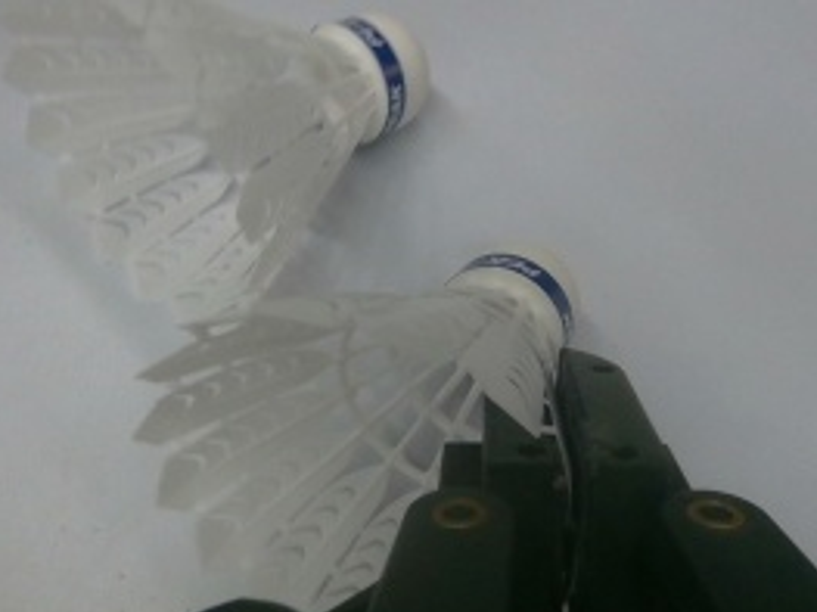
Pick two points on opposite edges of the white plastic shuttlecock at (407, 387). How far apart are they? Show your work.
Real size ≈ 7.8 cm
Opposite edges: (201, 511), (572, 290)
Apparent size = √((572 - 201)² + (511 - 290)²) = 432 px
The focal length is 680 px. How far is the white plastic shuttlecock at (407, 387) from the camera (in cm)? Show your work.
Distance = focal length · real size / apparent size = 680 · 7.8 / 432 = 12.3 cm
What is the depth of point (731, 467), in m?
0.149
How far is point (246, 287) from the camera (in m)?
0.133
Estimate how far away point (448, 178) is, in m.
0.166
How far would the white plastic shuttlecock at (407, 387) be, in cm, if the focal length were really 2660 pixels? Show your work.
Distance = focal length · real size / apparent size = 2660 · 7.8 / 432 = 48.0 cm
